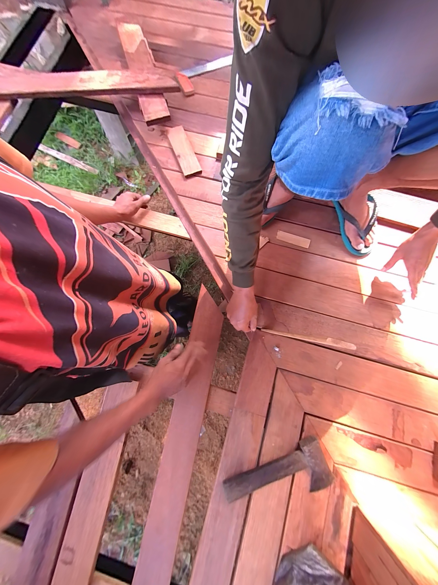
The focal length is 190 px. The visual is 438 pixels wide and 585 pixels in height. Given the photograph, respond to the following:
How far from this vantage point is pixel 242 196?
354 millimetres

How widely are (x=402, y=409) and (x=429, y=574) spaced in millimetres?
277

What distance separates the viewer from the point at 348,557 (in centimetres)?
43.0

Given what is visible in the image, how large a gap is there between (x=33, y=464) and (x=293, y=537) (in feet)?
1.913

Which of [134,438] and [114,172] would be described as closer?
[134,438]

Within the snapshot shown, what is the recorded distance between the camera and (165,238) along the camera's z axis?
1429 millimetres

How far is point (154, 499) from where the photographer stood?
46.4 cm

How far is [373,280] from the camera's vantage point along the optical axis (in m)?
0.570

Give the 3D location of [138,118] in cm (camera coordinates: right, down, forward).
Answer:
(-31.0, -66.6, 71.2)

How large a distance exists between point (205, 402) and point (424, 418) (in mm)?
583

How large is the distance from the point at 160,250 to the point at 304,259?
111.2 centimetres

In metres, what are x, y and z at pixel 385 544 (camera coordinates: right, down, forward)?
(0.331, 0.499, 0.369)

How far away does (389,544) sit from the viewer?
1.199 feet

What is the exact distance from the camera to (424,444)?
479 millimetres

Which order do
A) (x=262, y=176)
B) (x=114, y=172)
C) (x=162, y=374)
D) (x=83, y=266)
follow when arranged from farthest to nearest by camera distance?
(x=114, y=172) → (x=162, y=374) → (x=262, y=176) → (x=83, y=266)

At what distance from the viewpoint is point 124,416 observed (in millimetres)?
371

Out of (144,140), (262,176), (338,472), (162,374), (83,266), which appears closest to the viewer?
(83,266)

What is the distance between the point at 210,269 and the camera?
614 mm

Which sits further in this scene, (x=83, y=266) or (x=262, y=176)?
(x=262, y=176)

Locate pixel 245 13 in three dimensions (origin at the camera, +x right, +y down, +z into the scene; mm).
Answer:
(28, -287, 192)

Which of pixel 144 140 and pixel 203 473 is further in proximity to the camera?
pixel 203 473

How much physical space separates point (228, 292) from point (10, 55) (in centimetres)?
137.4

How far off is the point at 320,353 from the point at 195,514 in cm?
134.6
